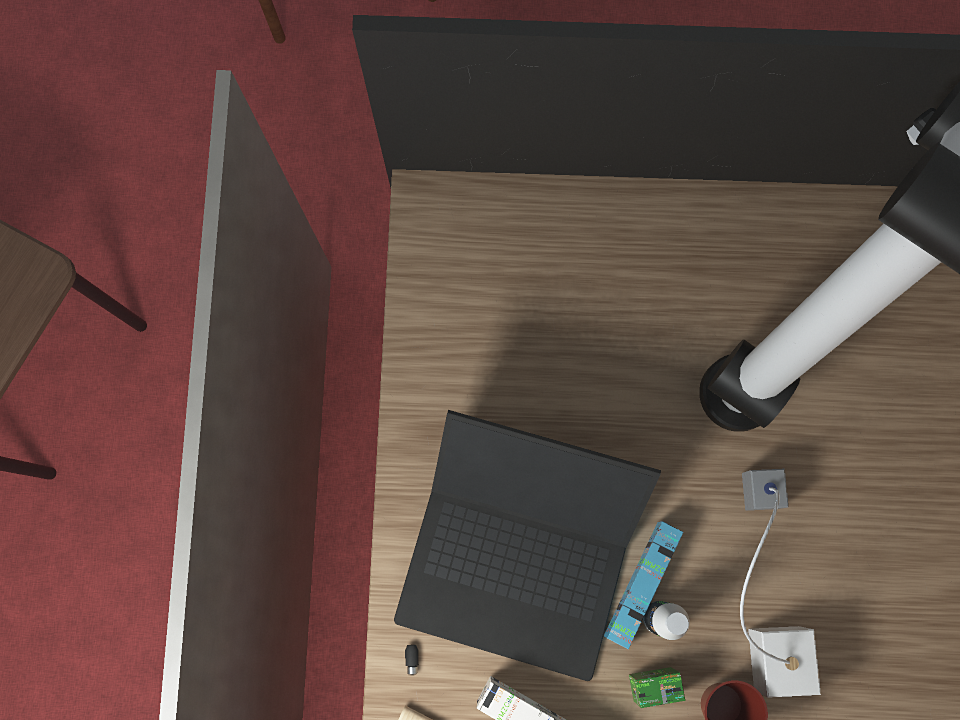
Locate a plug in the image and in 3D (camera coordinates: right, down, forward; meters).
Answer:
[411,659], at (-0.102, 0.447, 1.573)

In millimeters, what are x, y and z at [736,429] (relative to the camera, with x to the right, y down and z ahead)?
(397, 107, 1630)

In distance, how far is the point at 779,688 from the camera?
1.51 meters

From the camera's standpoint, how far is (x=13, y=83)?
2503 mm

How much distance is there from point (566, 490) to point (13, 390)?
1437mm

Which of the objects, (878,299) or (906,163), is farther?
(906,163)

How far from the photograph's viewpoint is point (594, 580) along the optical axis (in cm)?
160.1

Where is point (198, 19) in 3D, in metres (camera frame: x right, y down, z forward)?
(-0.676, -0.818, 2.533)

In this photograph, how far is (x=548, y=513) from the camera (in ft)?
5.23

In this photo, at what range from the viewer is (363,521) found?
231.2cm

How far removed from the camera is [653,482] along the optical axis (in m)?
1.49

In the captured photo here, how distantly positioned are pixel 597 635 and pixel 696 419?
0.37 meters

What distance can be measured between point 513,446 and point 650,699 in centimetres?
41.1

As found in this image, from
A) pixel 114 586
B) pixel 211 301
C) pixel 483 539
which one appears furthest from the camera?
pixel 114 586

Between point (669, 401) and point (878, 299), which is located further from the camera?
point (669, 401)

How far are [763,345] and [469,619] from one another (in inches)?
23.44

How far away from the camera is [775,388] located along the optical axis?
1476mm

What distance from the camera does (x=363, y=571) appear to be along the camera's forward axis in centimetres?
229.2
